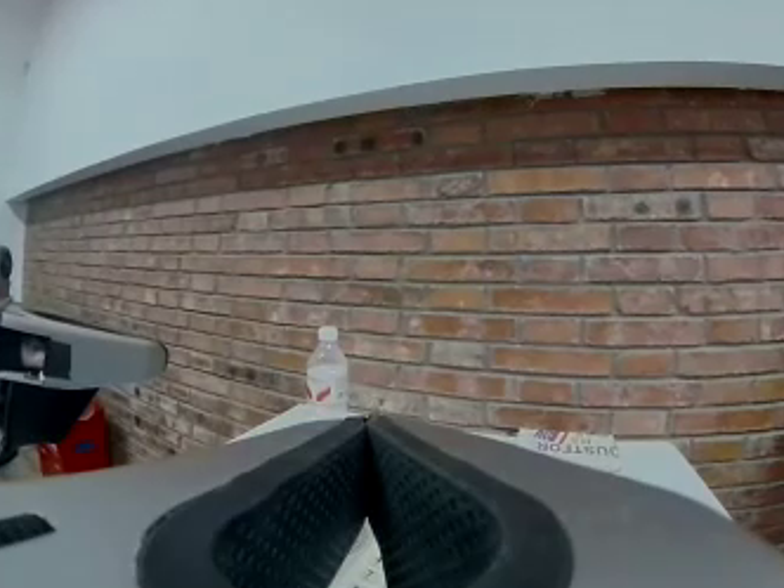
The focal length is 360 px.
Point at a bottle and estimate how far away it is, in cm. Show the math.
Location: (329, 364)
Opposite edges: (328, 327), (328, 404)
Apparent size = 404 − 327 = 77 px
Actual size ≈ 13.1 cm
Distance = focal length × actual size / apparent size = 360 × 13.1 / 77 = 61.2 cm
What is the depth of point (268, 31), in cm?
79.9
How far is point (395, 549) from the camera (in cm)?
8.4
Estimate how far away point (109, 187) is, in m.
1.300
